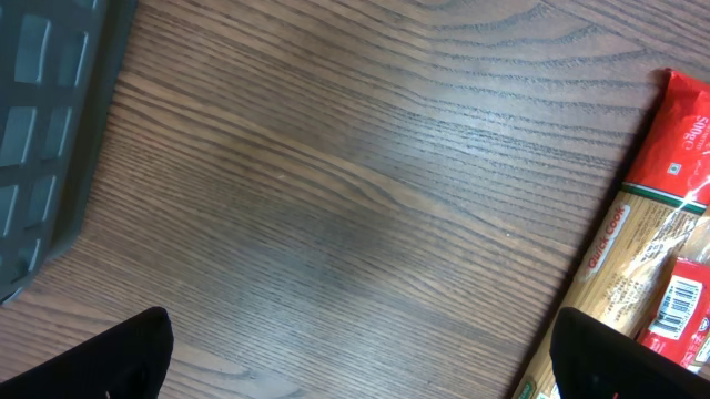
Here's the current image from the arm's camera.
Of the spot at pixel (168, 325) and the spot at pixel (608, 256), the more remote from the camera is the spot at pixel (608, 256).
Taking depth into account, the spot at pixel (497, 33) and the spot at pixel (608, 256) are 6 inches apart.
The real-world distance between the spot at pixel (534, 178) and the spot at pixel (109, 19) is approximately 10 inches.
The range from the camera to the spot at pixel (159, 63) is 8 inches.
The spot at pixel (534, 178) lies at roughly 9 inches from the camera.
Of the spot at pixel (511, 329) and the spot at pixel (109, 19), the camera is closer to the spot at pixel (109, 19).
